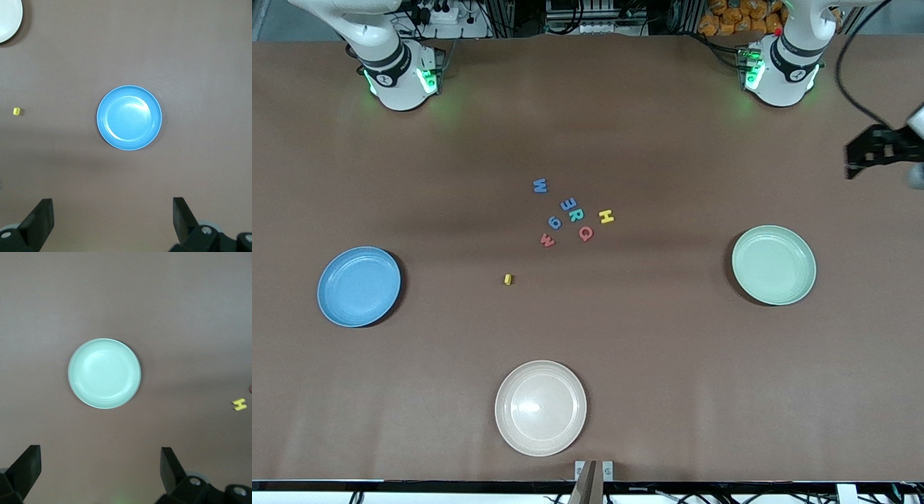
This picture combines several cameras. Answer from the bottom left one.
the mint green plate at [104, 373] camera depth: 58.8 cm
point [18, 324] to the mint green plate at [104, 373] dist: 28.1 cm
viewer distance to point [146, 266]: 54.9 cm
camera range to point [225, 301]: 57.9 cm
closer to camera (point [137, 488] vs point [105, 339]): point [105, 339]
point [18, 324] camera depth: 55.2 cm
